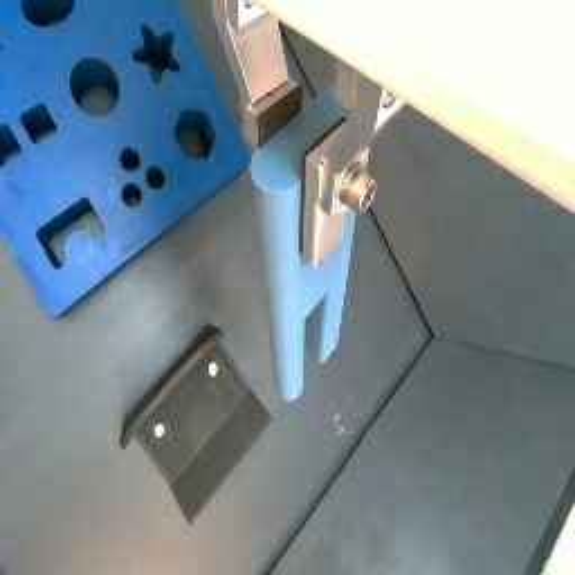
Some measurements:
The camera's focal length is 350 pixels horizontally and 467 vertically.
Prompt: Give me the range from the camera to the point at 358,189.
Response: 4 in or so.

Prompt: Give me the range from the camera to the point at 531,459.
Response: 17 in or so.

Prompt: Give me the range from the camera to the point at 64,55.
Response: 13 in or so.

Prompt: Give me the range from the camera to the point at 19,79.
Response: 12 in or so.

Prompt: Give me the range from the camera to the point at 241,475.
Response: 17 in or so.

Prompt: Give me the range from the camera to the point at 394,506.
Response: 17 in or so.

